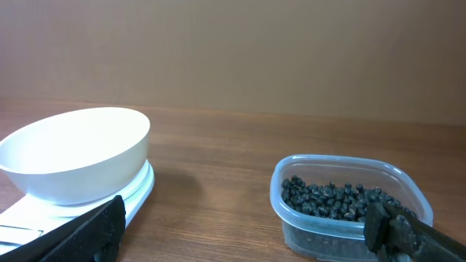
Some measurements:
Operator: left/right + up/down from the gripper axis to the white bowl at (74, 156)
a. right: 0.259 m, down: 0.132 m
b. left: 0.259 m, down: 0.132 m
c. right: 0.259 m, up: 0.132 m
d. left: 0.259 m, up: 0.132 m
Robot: b. left: 0.259 m, down: 0.132 m
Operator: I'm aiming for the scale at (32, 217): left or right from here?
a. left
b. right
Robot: a. left
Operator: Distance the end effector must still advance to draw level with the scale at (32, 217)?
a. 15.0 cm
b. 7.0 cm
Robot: a. 15.0 cm
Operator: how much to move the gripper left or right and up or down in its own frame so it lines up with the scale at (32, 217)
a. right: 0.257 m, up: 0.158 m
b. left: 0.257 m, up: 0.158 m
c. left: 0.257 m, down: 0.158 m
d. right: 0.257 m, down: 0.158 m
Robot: c. left: 0.257 m, down: 0.158 m
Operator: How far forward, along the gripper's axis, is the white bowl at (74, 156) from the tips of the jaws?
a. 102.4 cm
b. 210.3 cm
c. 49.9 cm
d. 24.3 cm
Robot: d. 24.3 cm
